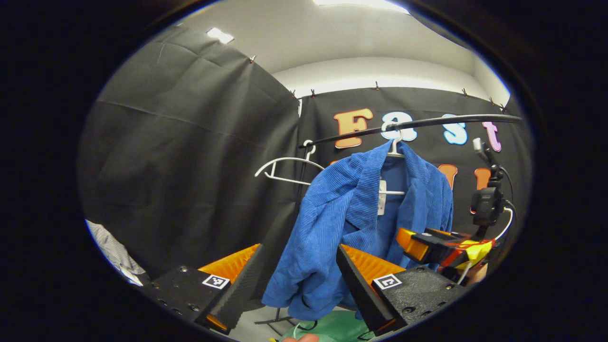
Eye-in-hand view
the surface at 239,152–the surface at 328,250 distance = 0.748 m
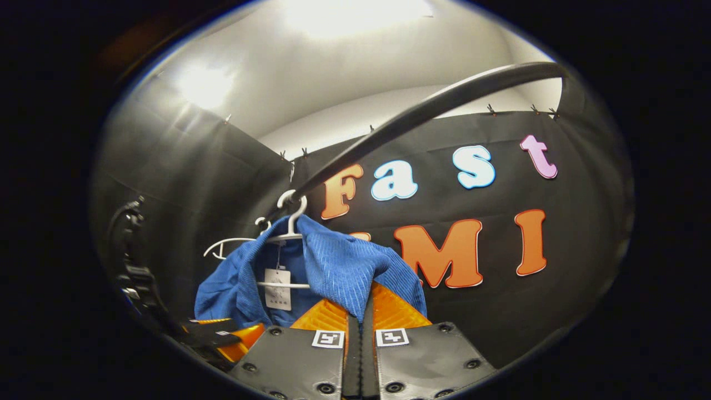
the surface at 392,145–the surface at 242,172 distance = 0.971 m
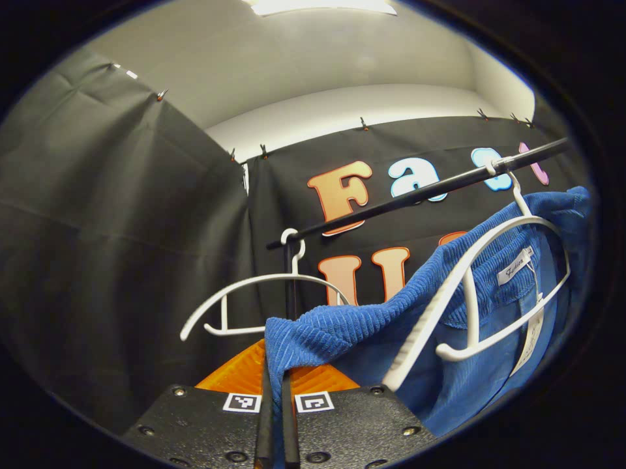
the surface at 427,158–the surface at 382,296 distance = 0.630 m
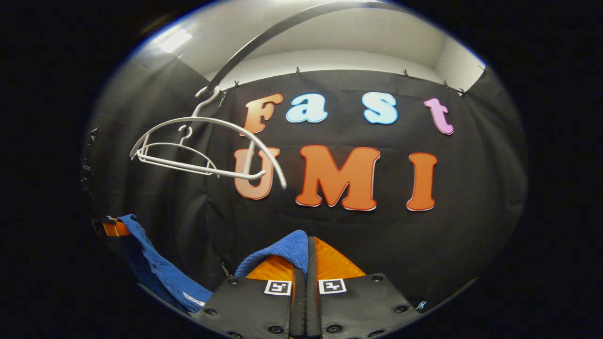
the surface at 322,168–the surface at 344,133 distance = 0.219 m
